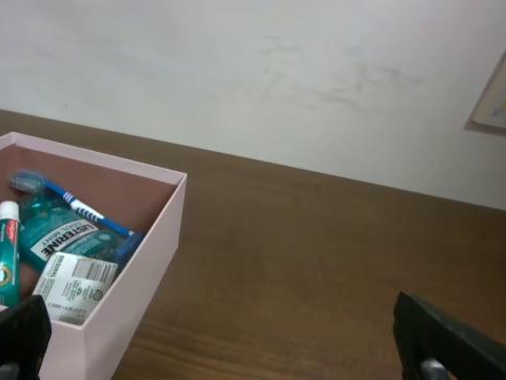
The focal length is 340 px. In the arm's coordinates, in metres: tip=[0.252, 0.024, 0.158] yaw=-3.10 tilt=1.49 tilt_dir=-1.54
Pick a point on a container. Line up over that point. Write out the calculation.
Container: at (128, 288)
Spot straight below the gripper: below the picture
Error right in the picture ≈ -0.044 m
Error up in the picture ≈ 0.105 m
Picture right, in the arm's axes = (cos(yaw), sin(yaw)) = (cos(-3.10), sin(-3.10)) = (-0.999, -0.042)
Picture up, in the arm's axes = (-sin(yaw), cos(yaw)) = (0.042, -0.999)
Move = error right × picture right + error up × picture up = -0.044 × (-0.999, -0.042) + 0.105 × (0.042, -0.999) = (0.048, -0.103) m
Goal = tip + move = (0.252, 0.024) + (0.048, -0.103) = (0.300, -0.079) m
Length of the move = √(0.048² + (-0.103)²) = 0.114 m
Lined up to begin with (within 0.02 m)? 0.114 ≥ 0.02, so no
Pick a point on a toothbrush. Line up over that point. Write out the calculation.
Toothbrush: at (74, 203)
Spot straight below the gripper: below the picture
Error right in the picture ≈ -0.130 m
Error up in the picture ≈ 0.243 m
Picture right, in the arm's axes = (cos(yaw), sin(yaw)) = (cos(-3.10), sin(-3.10)) = (-0.999, -0.042)
Picture up, in the arm's axes = (-sin(yaw), cos(yaw)) = (0.042, -0.999)
Move = error right × picture right + error up × picture up = -0.130 × (-0.999, -0.042) + 0.243 × (0.042, -0.999) = (0.140, -0.237) m
Goal = tip + move = (0.252, 0.024) + (0.140, -0.237) = (0.392, -0.213) m
Length of the move = √(0.140² + (-0.237)²) = 0.275 m
Lined up to begin with (within 0.02 m)? 0.275 ≥ 0.02, so no
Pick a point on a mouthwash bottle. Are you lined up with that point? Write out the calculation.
Mouthwash bottle: at (67, 238)
Spot straight below the gripper: below the picture
Error right in the picture ≈ -0.114 m
Error up in the picture ≈ 0.185 m
Picture right, in the arm's axes = (cos(yaw), sin(yaw)) = (cos(-3.10), sin(-3.10)) = (-0.999, -0.042)
Picture up, in the arm's axes = (-sin(yaw), cos(yaw)) = (0.042, -0.999)
Move = error right × picture right + error up × picture up = -0.114 × (-0.999, -0.042) + 0.185 × (0.042, -0.999) = (0.122, -0.180) m
Goal = tip + move = (0.252, 0.024) + (0.122, -0.180) = (0.374, -0.156) m
Length of the move = √(0.122² + (-0.180)²) = 0.217 m
Lined up (within 0.02 m)? 0.217 ≥ 0.02, so no
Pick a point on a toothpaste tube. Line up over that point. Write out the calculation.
Toothpaste tube: at (3, 254)
Spot straight below the gripper: below the picture
Error right in the picture ≈ -0.156 m
Error up in the picture ≈ 0.153 m
Picture right, in the arm's axes = (cos(yaw), sin(yaw)) = (cos(-3.10), sin(-3.10)) = (-0.999, -0.042)
Picture up, in the arm's axes = (-sin(yaw), cos(yaw)) = (0.042, -0.999)
Move = error right × picture right + error up × picture up = -0.156 × (-0.999, -0.042) + 0.153 × (0.042, -0.999) = (0.162, -0.146) m
Goal = tip + move = (0.252, 0.024) + (0.162, -0.146) = (0.414, -0.122) m
Length of the move = √(0.162² + (-0.146)²) = 0.218 m
Lined up to begin with (within 0.02 m)? 0.218 ≥ 0.02, so no
